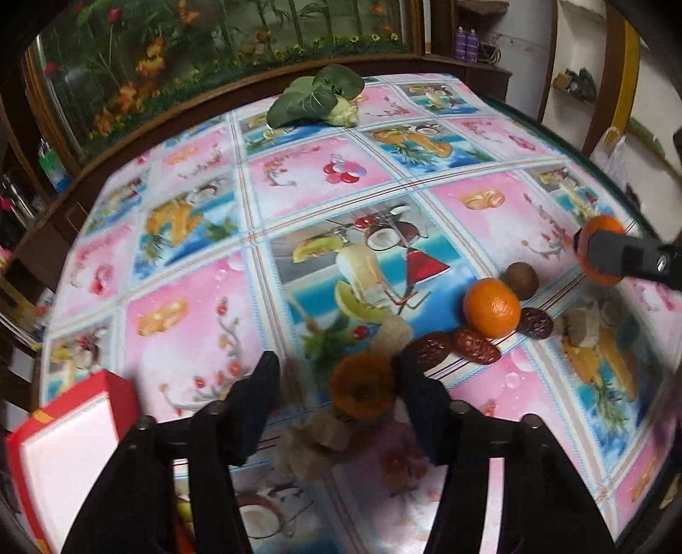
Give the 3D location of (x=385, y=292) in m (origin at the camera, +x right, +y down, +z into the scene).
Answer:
(0.029, 0.003, 0.161)

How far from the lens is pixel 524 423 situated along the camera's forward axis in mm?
61

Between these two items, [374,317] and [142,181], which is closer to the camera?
[374,317]

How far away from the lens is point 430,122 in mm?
303

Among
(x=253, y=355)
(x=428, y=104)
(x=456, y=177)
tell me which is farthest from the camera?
(x=428, y=104)

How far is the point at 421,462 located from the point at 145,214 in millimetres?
363

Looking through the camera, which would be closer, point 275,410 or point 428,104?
point 275,410

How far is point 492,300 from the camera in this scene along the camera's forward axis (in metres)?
0.117

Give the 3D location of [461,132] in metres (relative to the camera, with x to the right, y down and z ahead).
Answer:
(0.167, -0.211, 0.282)

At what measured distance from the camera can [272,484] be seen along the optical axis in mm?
104

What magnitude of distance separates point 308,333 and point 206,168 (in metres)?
0.278

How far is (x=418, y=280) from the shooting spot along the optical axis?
0.163m

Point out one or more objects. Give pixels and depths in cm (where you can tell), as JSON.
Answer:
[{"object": "brown kiwi", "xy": [520, 278], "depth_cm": 13.4}, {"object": "red box", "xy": [64, 448]}, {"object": "leafy green vegetable", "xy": [316, 99], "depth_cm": 27.5}, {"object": "blurred orange", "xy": [362, 386], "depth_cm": 11.0}]

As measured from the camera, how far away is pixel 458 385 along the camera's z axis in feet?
0.407

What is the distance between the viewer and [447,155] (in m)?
0.245

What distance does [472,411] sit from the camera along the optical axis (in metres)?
0.071

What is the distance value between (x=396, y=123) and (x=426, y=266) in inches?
9.91

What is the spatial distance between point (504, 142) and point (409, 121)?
14.0 centimetres
